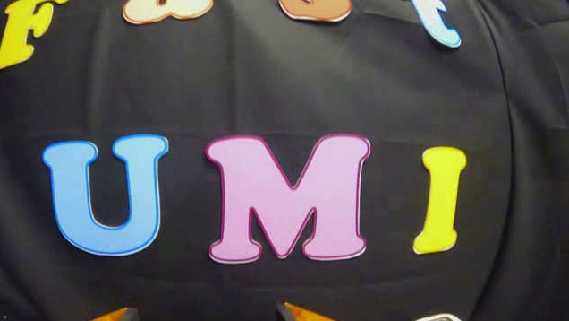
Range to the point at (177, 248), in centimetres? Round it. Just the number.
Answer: 57
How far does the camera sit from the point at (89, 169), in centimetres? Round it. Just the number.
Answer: 53
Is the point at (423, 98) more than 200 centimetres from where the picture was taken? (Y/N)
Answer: N
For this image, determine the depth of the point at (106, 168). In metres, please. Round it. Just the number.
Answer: 0.53
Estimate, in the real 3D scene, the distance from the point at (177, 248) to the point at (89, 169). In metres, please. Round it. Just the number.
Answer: 0.29
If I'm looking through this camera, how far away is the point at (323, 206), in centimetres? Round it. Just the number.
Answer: 62
